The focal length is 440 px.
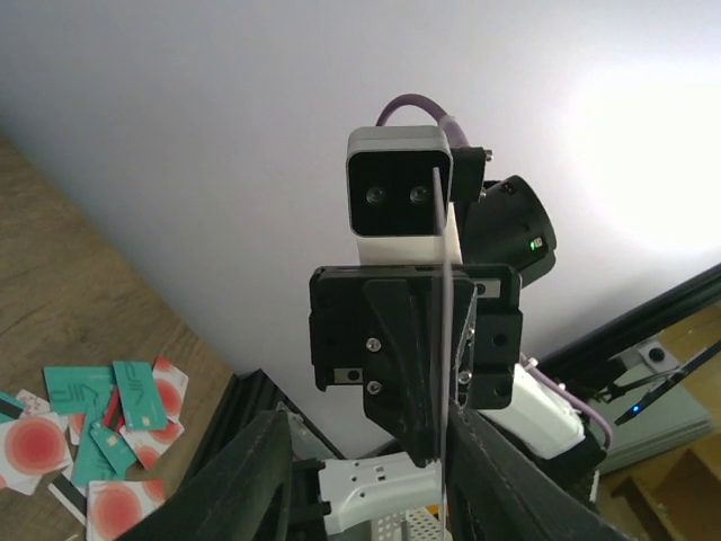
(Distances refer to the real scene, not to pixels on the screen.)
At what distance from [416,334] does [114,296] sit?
55.8 cm

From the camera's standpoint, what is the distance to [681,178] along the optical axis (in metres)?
0.668

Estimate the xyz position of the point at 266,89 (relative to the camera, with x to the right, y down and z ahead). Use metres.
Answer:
(-0.140, -0.262, 0.623)

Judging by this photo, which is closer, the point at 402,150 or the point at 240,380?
the point at 402,150

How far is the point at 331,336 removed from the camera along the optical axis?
21.7 cm

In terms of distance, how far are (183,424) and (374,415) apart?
469 mm

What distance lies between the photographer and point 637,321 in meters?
0.749

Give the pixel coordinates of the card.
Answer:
(445,339)

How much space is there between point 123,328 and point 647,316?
0.816 m

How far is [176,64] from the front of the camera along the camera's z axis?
609 mm

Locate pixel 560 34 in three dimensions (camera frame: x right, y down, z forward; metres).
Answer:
(0.265, -0.326, 0.593)

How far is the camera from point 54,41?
1.957ft

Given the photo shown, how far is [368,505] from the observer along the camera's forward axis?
45.9 cm

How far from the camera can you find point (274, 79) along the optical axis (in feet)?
2.028

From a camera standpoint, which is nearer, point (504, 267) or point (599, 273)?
point (504, 267)

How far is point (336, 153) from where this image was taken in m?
0.656

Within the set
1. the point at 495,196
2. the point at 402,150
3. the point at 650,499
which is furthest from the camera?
the point at 650,499

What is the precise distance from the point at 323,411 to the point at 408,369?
0.722m
